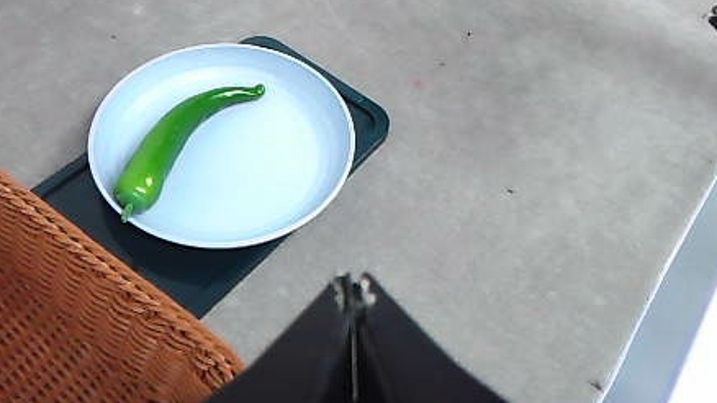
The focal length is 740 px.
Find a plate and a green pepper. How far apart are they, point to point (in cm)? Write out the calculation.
Plate: pixel (264, 164), depth ≈ 60.0 cm
Green pepper: pixel (139, 184), depth ≈ 54.4 cm
Difference in the image plane ≈ 8.5 cm
Depth difference = 60.0 − 54.4 = 5.6 cm
Total distance = √(difference in the image plane² + depth difference²) = √(8.5² + 5.6²) = 10.2 cm
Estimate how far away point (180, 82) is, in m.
0.639
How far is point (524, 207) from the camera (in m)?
0.601
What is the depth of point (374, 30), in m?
0.721
